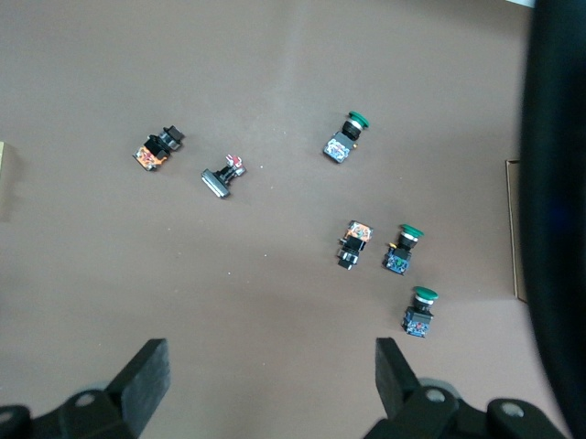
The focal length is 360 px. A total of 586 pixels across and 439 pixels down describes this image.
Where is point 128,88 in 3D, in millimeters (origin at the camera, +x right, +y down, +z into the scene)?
(-260, -208, 549)

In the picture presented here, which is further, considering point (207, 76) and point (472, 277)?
point (472, 277)

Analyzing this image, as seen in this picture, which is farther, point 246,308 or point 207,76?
point 246,308

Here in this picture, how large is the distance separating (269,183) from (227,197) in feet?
0.234

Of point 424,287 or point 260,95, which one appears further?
point 424,287

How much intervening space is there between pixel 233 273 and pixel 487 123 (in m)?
0.485

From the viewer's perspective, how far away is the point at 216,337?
1.956ft

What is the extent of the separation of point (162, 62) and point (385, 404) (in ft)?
1.882

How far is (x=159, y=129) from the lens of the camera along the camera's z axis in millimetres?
557

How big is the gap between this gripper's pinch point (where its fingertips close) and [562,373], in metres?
0.215

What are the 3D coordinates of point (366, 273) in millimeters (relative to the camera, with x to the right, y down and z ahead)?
(120, 89, 595)

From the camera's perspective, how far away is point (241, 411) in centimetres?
61.2

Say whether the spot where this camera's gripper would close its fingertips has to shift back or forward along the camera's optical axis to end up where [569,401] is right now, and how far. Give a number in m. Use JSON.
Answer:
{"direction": "forward", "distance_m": 0.072}

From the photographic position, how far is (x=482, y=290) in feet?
1.989

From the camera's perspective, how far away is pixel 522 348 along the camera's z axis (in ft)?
2.037

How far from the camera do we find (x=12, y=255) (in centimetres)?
56.9

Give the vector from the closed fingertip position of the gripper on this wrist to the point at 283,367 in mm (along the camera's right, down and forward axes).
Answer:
(-10, 192, 442)

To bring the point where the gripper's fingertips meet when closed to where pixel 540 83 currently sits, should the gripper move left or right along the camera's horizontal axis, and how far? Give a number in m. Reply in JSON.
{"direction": "right", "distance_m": 0.179}

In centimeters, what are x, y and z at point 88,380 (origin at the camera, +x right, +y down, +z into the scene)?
(-35.1, 27.2, 59.5)

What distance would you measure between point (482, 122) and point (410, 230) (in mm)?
215

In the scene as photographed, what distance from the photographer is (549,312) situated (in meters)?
0.252

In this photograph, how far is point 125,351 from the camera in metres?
0.593

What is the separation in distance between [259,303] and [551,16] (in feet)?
1.662

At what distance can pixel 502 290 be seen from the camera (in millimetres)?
608

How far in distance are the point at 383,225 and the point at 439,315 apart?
18.9 centimetres
